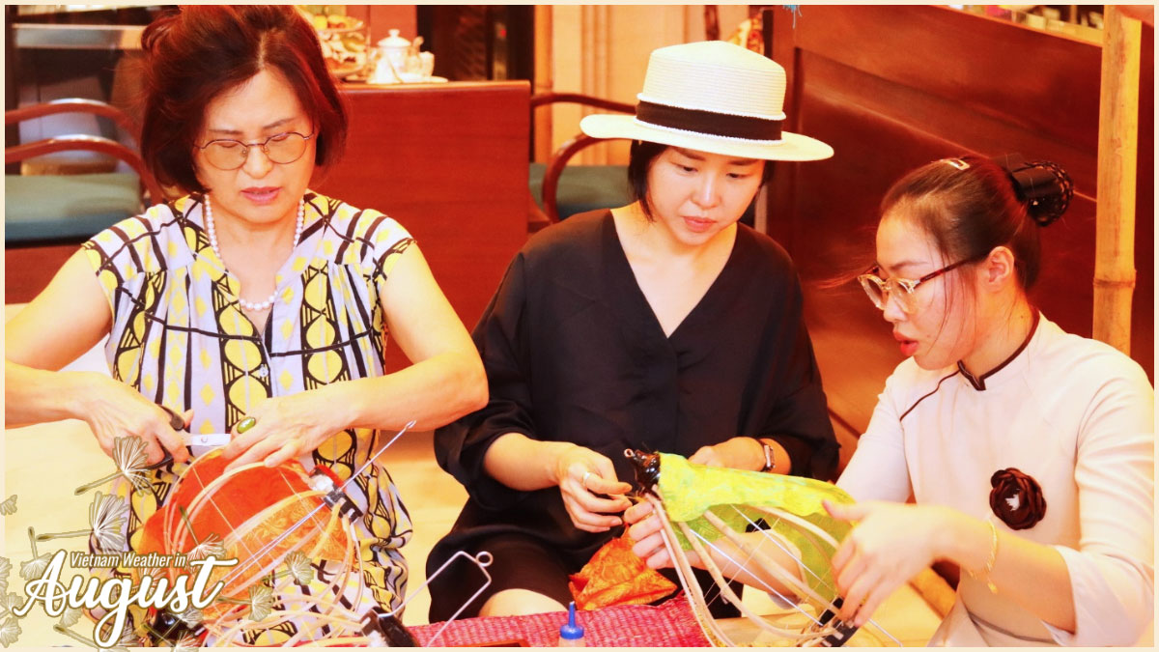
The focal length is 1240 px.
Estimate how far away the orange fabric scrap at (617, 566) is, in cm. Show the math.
Opposite edges: (577, 609), (636, 555)
True size: about 11.8 cm
Size in the image = sqrt((636 - 577)^2 + (609 - 555)^2) = 80 px
Depth = focal length * true size / size in the image = 1240 * 11.8 / 80 = 182.9 cm
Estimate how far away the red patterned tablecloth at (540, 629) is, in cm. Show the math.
Opposite edges: (409, 627), (700, 627)
True size: about 35.3 cm
Size in the image = 700 - 409 = 291 px
Depth = focal length * true size / size in the image = 1240 * 35.3 / 291 = 150.4 cm
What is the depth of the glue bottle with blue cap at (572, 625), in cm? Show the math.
Opposite edges: (572, 601), (572, 647)
True size: about 5.2 cm
Size in the image = 647 - 601 = 46 px
Depth = focal length * true size / size in the image = 1240 * 5.2 / 46 = 140.2 cm
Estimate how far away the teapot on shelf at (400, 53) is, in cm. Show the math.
Opposite edges: (369, 57), (434, 57)
True size: about 21.7 cm
Size in the image = 434 - 369 = 65 px
Depth = focal length * true size / size in the image = 1240 * 21.7 / 65 = 414.0 cm
